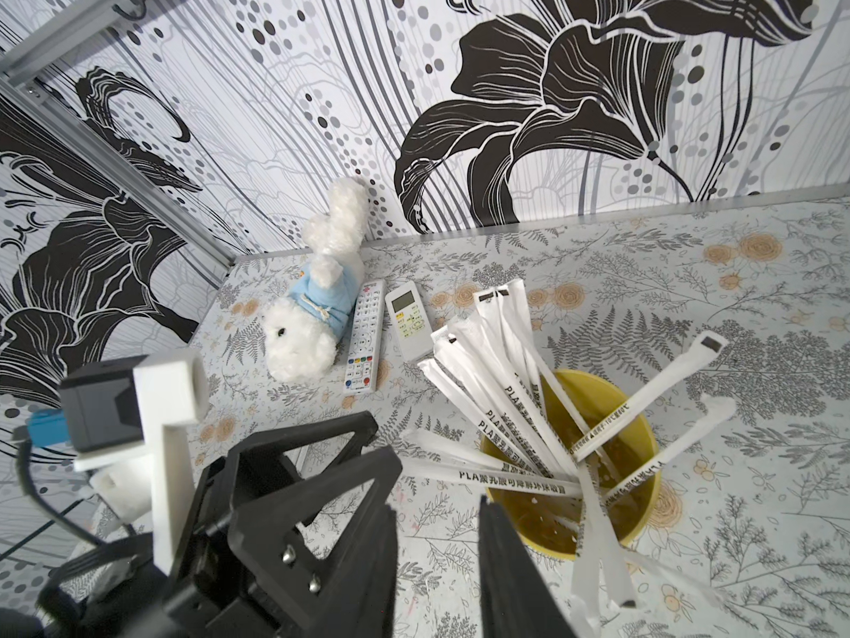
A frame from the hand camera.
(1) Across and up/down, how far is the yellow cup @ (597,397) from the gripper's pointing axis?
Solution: 12 centimetres to the right and 8 centimetres down
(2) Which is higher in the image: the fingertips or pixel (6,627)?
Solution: the fingertips
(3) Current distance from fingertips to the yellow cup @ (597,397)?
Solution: about 21 centimetres
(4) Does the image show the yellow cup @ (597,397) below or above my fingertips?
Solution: above
